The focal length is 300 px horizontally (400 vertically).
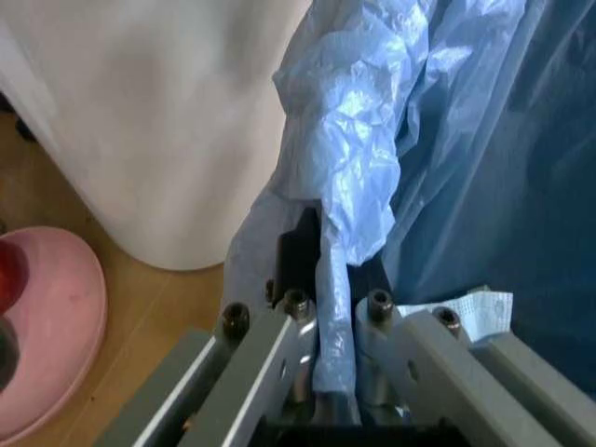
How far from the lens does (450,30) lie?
5.82 inches

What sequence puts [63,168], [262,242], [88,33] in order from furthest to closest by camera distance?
[63,168] > [88,33] > [262,242]

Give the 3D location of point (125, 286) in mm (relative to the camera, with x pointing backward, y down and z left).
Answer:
(-449, 70, 255)

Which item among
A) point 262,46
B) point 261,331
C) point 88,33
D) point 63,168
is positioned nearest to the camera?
point 261,331

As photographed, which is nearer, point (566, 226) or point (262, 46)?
point (566, 226)

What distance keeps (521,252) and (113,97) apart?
0.309 meters

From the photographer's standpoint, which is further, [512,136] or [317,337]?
[512,136]

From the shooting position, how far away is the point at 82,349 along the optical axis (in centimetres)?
39.7

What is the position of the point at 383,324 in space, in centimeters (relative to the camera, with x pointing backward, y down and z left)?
(-9.0, 2.3, -2.6)

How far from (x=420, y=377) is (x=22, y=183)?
0.619 meters

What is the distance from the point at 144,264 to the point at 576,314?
0.495 metres

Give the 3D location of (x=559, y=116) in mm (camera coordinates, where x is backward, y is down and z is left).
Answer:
(-171, -45, -149)

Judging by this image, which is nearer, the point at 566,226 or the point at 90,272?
the point at 566,226

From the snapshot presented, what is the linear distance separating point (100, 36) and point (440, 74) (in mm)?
207

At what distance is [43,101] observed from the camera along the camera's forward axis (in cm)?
24.7

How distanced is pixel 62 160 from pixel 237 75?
8.59 inches

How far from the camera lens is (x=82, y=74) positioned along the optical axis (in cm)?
21.6

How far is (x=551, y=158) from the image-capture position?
0.181 metres

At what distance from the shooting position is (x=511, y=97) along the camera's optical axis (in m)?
0.175

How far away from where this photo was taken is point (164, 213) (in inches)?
13.72

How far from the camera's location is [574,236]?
190mm

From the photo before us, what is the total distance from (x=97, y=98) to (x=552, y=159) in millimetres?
313

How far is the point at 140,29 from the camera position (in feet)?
0.635
